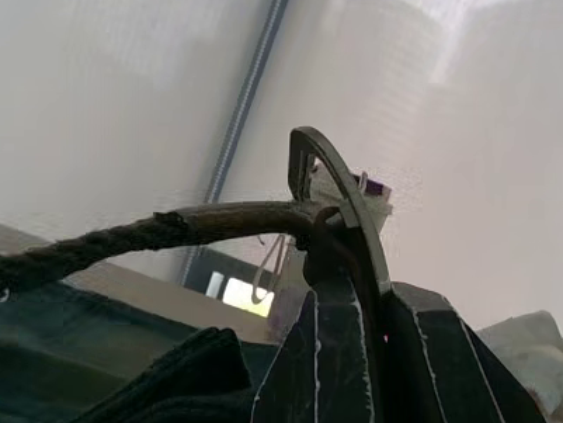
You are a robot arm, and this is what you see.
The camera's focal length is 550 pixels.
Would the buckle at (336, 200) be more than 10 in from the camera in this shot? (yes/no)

no

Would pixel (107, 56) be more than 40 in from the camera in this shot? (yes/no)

no

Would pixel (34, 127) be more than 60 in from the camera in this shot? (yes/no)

no

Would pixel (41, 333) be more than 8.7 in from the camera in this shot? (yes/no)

yes

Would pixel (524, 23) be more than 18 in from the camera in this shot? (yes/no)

yes

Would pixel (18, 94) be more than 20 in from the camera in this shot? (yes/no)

yes

